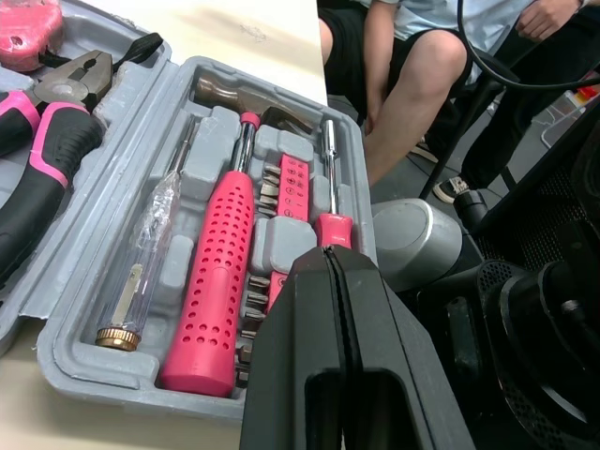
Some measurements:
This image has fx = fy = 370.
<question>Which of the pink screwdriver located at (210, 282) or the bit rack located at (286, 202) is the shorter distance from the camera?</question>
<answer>pink screwdriver</answer>
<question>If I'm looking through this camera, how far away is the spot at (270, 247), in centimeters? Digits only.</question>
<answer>16.2</answer>
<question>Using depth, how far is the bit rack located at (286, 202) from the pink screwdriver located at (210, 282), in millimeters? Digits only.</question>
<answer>60</answer>
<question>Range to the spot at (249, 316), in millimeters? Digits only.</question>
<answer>144</answer>
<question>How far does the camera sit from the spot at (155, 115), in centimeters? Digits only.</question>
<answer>17.5</answer>
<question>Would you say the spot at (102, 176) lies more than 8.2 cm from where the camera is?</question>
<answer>Yes</answer>
